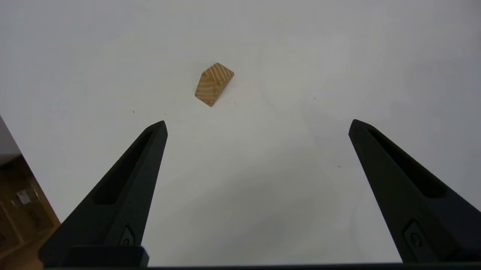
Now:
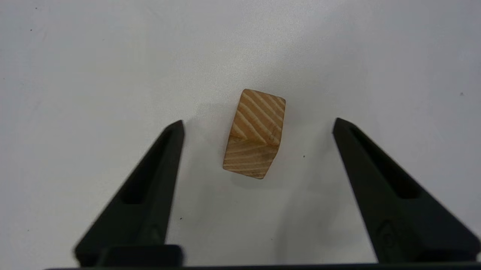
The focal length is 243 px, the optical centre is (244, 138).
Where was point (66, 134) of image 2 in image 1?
[127, 55]
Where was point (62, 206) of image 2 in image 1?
[109, 88]
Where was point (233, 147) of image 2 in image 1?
[201, 81]
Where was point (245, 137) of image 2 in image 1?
[208, 75]
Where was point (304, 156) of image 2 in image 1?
[235, 103]
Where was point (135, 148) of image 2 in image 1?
[157, 72]
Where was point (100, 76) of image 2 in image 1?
[154, 35]
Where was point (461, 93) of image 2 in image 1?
[315, 98]
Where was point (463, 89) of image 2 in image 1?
[316, 96]
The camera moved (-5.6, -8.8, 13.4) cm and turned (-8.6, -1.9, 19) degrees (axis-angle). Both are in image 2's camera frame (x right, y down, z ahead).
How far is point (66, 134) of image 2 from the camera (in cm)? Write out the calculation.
In image 1: (127, 55)
Lens distortion: small
With the camera's turn undone = (127, 55) rotated by (8.6, 1.9, -19) degrees = (104, 59)
Shift in y = 59 − 134 = -75 px
Pixels from centre = 59 − 138 = -79 px
Depth = (focal length × move down − pixels from centre × move ahead) ÷ shift = (243 × (-8.8) − (-79) × 13.4) ÷ (-75) = (-2138.4 − (-1058.6)) ÷ (-75) = -1079.8 ÷ (-75) = 14.4 cm
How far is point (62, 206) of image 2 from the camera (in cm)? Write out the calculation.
In image 1: (109, 88)
Lens distortion: small
With the camera's turn undone = (109, 88) rotated by (8.6, 1.9, -19) degrees = (101, 97)
Shift in y = 97 − 206 = -109 px
Pixels from centre = 97 − 138 = -41 px
Depth = (focal length × move down − pixels from centre × move ahead) ÷ shift = (243 × (-8.8) − (-41) × 13.4) ÷ (-109) = (-2138.4 − (-549.4)) ÷ (-109) = -1589 ÷ (-109) = 14.6 cm
